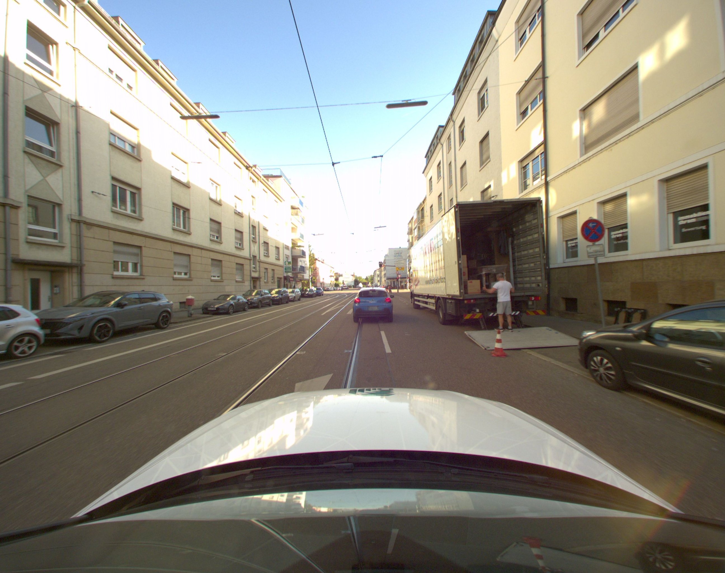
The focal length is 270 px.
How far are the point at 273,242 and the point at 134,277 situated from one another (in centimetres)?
2235

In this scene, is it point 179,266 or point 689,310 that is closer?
point 689,310

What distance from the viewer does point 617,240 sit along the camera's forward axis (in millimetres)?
9134

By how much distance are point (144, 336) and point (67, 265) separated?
197 inches

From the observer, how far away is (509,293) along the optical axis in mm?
8136

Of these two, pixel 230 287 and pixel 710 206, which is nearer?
pixel 710 206

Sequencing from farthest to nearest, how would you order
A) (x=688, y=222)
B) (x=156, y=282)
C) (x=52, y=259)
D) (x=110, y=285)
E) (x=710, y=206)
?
(x=156, y=282), (x=110, y=285), (x=52, y=259), (x=688, y=222), (x=710, y=206)

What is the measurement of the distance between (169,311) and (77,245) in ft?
15.8

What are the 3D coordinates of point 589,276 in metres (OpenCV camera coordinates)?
(7.37, -0.29, 8.99)

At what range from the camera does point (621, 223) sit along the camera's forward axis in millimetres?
8094

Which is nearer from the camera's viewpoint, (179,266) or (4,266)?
(4,266)

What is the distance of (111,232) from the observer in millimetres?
13364

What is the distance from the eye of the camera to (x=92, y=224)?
1241cm

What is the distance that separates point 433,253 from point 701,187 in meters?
7.03

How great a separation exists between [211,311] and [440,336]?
14.8 metres

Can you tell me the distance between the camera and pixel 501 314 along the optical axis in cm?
794

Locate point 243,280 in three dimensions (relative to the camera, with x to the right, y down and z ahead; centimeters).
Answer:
(-1260, -41, 2751)

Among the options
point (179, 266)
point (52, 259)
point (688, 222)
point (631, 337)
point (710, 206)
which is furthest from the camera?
point (179, 266)

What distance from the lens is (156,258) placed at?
16.2 metres

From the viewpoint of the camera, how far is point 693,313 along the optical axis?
305cm

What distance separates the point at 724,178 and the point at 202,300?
25.1 m

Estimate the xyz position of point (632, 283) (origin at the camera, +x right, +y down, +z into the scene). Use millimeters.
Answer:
(7358, -27, 7524)

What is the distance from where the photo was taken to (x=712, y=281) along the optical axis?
18.9 feet
